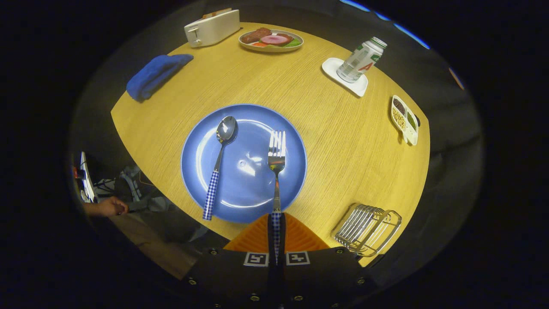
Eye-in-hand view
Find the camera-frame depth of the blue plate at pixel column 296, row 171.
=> Around 22.1 centimetres.
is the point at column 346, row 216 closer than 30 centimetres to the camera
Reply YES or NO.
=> YES.
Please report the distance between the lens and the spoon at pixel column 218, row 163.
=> That's 20.9 centimetres.
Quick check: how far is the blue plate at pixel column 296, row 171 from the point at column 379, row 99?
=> Around 37.2 centimetres.
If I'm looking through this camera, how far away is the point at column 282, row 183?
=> It's roughly 22.3 centimetres from the lens.
